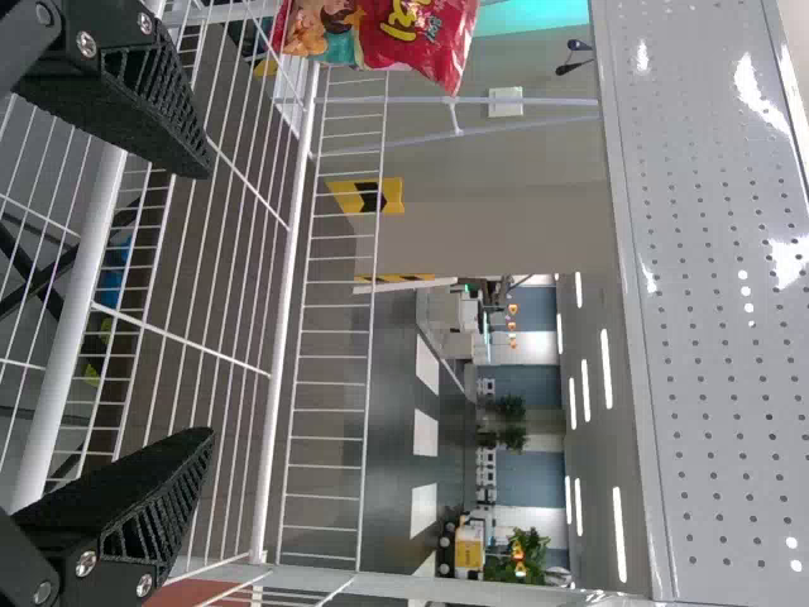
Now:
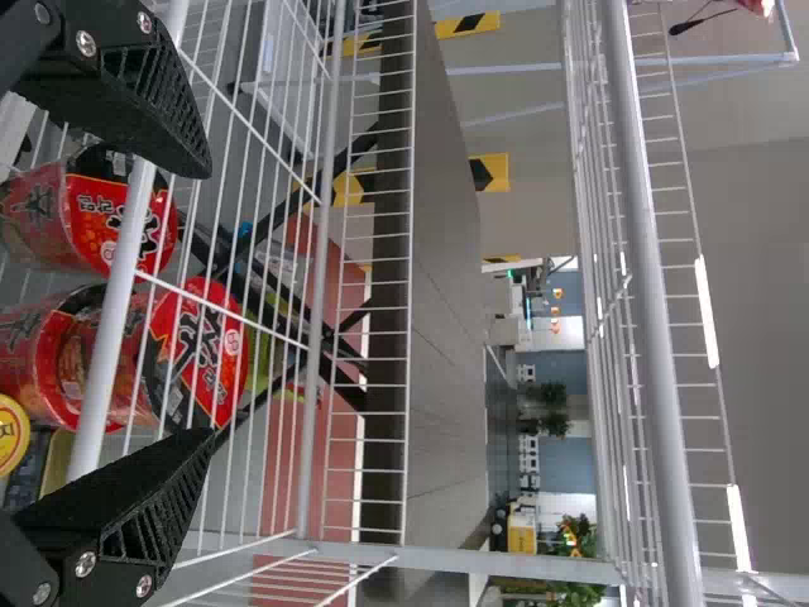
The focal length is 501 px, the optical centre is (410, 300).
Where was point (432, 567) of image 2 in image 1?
[385, 592]
